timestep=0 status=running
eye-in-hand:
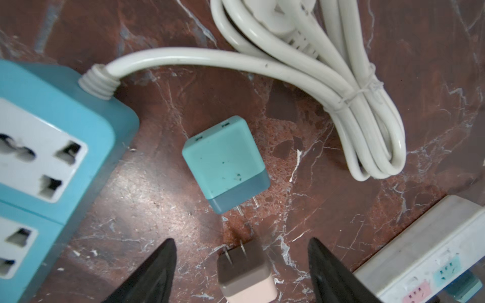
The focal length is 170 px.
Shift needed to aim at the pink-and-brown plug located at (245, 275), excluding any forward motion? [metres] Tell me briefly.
Correction is 0.004 m to the right and 0.051 m down.

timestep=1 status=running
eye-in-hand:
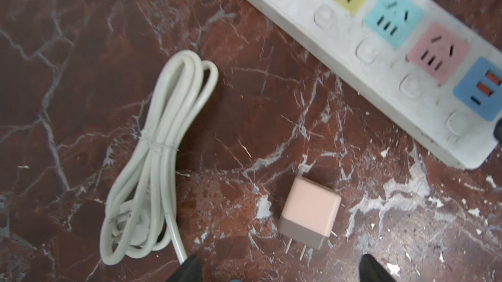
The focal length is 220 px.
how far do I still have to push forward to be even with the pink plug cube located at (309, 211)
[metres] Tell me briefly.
The pink plug cube located at (309, 211): 0.072 m.

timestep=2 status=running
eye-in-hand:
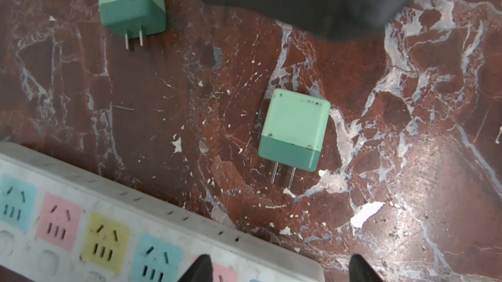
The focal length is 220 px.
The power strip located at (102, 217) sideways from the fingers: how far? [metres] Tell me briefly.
It comes to 0.129 m to the left.

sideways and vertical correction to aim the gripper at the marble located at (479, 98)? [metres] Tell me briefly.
0.141 m to the right and 0.043 m up, roughly.

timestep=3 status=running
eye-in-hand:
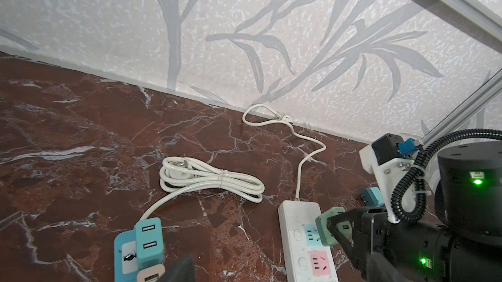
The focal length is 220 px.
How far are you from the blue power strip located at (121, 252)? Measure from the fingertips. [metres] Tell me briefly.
The fingertips are 0.270 m from the blue power strip located at (121, 252).

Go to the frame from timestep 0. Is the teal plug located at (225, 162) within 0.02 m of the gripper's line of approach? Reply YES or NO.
NO

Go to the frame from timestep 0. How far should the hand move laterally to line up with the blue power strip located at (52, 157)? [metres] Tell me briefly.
It comes to 0.084 m to the left.

